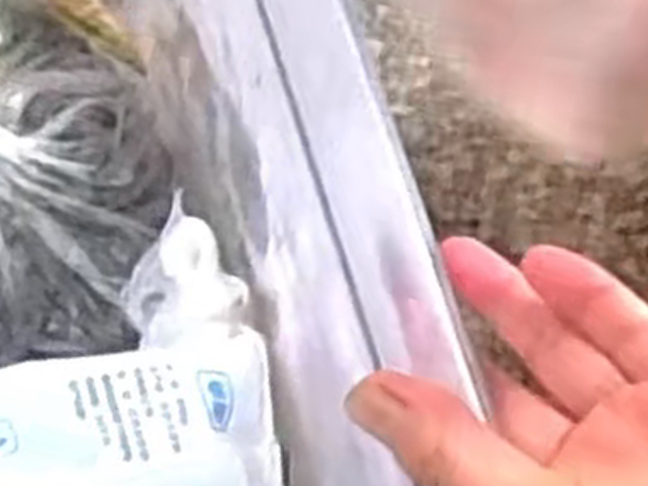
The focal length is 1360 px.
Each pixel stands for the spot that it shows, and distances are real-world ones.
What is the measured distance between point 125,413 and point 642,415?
15.3cm

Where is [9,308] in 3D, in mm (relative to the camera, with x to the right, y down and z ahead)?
(-118, 24, 502)

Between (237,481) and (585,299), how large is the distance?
0.401ft

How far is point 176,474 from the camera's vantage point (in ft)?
1.277

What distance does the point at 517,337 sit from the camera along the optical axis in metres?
0.345

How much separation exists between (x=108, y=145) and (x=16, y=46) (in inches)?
2.30

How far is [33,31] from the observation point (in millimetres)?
543

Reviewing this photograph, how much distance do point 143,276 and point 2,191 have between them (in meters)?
0.088

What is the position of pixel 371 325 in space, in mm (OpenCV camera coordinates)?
(11, 19, 319)

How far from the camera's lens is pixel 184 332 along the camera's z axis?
0.435 metres

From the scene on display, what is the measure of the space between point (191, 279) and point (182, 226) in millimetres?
17

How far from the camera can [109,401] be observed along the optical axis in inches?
15.58

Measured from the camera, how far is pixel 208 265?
43.8 centimetres

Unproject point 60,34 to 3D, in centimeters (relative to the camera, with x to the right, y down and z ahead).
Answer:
(-10.6, -8.3, 54.7)

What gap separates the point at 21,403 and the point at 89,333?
125mm

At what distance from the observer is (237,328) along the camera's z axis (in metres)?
0.435

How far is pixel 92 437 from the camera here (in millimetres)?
387

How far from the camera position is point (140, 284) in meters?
0.451
